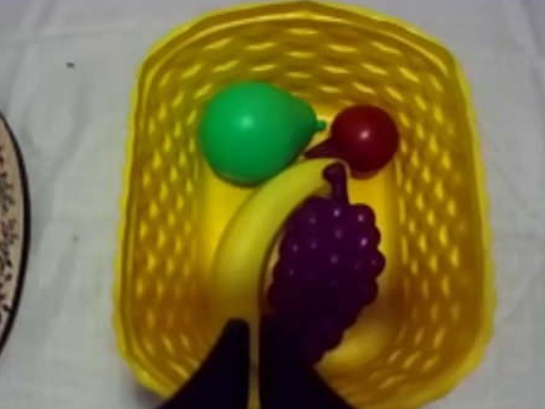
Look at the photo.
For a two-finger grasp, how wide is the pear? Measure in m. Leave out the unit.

0.068

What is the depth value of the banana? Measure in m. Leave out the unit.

0.290

